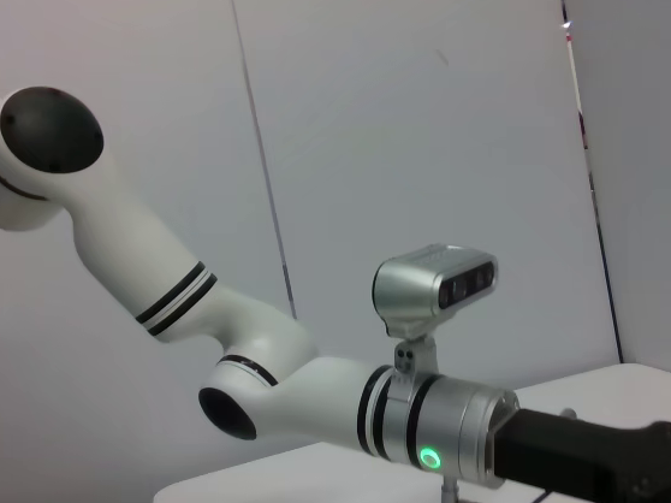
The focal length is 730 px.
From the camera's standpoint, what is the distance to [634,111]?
835mm

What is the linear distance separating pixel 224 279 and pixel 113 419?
0.19 m

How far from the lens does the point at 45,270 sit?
31.28 inches

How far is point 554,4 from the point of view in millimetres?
927

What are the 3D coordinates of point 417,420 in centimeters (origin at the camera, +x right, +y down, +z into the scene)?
(5.0, 10.4, 44.3)

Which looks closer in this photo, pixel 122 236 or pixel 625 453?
pixel 625 453

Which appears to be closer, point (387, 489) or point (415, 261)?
point (415, 261)

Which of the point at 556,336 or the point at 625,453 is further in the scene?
the point at 556,336

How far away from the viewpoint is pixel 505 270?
0.91 meters

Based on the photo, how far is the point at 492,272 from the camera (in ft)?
1.57

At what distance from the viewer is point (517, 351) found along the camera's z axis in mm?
913

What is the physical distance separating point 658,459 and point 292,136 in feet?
1.89

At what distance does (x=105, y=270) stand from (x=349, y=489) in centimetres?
32.1

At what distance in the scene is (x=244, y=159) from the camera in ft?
2.75

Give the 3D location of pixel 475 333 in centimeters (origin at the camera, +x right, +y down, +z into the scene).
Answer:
(17.5, 10.3, 90.2)

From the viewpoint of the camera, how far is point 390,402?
1.504ft

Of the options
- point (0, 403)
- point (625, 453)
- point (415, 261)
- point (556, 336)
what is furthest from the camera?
point (556, 336)

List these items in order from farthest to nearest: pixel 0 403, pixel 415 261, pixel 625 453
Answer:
pixel 0 403, pixel 415 261, pixel 625 453

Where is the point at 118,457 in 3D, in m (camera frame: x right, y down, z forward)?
(-0.237, 0.226, 0.810)

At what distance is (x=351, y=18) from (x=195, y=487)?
0.56 meters

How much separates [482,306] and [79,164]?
555 mm

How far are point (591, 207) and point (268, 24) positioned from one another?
18.09 inches

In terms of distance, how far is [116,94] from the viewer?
0.81m
